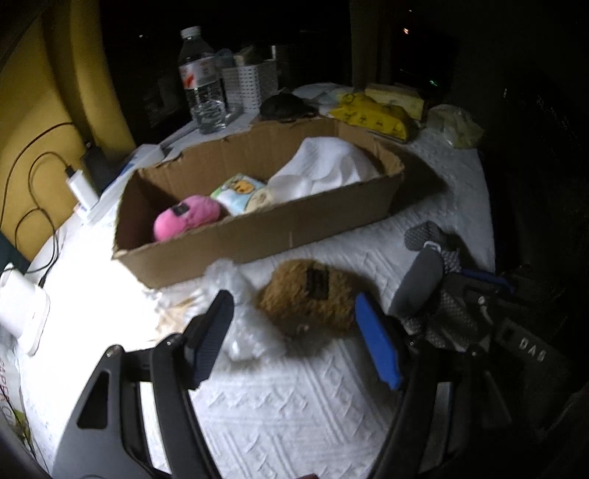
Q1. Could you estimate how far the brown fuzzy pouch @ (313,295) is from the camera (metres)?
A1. 0.149 metres

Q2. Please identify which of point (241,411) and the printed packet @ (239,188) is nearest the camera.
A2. Point (241,411)

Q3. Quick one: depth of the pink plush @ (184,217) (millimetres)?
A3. 194 millimetres

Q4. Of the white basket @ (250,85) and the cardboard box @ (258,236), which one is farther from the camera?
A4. The white basket

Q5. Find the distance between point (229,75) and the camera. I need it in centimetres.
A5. 38.4 centimetres

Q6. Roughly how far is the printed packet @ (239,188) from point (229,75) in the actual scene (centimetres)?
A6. 35.0 centimetres

